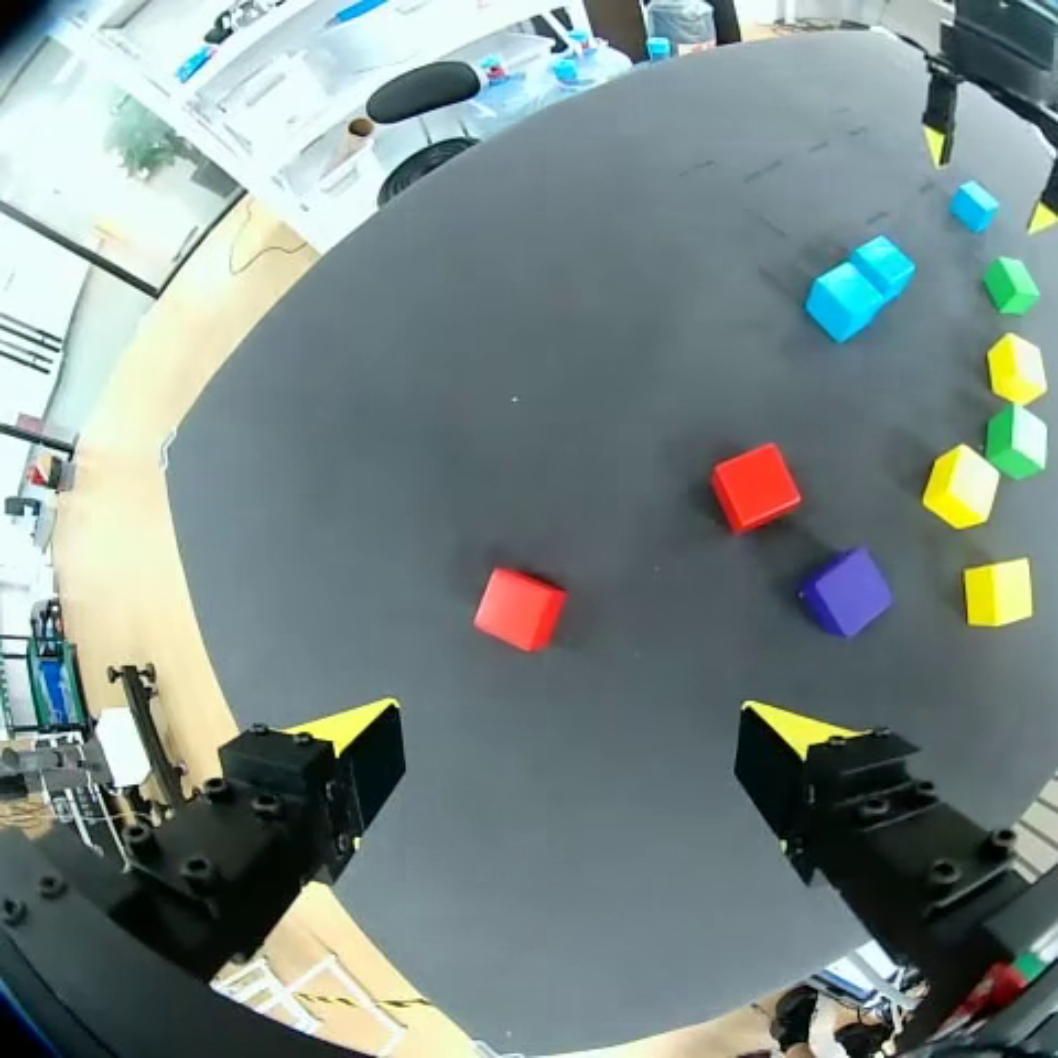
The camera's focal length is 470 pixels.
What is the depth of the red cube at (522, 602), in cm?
21.5
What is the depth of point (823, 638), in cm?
20.2
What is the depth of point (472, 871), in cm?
22.6
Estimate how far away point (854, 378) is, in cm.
21.3
